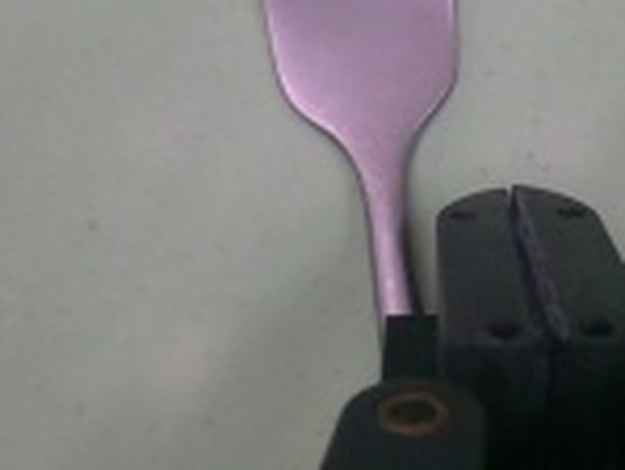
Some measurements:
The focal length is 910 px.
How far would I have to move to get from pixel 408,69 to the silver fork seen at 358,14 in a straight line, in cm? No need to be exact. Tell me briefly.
Looks like 1 centimetre.
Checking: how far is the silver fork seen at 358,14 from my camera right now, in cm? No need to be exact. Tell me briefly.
12 centimetres or so.
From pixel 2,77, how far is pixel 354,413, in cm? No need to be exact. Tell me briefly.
Estimated: 7 centimetres.
